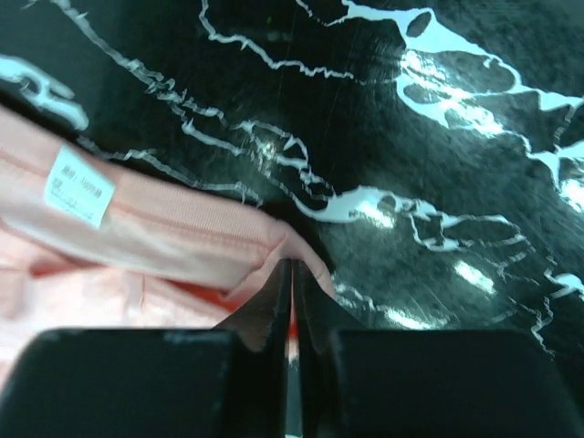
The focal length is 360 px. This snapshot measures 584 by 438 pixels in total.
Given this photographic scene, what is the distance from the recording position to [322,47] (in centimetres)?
10.7

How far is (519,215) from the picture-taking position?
0.437ft

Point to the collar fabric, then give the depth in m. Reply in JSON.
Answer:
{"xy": [164, 228], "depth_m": 0.148}

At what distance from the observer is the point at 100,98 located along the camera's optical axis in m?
0.124

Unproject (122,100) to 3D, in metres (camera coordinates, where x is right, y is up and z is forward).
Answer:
(-0.060, 0.043, 0.124)

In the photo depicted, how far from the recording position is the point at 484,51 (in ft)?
0.335

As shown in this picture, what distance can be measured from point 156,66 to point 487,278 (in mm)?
154

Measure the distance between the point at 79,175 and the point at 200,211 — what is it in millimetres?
45

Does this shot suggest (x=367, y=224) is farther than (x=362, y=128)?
Yes

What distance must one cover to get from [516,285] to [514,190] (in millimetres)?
50

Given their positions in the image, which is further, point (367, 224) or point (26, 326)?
point (26, 326)

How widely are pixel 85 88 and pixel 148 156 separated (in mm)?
30

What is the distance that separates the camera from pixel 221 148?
0.429 ft

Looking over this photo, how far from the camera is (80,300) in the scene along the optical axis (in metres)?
0.178

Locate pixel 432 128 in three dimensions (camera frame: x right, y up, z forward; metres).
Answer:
(0.045, 0.031, 0.117)

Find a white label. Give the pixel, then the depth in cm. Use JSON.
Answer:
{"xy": [80, 187], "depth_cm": 13.1}

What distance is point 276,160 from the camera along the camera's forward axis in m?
0.131

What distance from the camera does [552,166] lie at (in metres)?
0.120

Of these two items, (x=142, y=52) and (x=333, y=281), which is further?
(x=333, y=281)
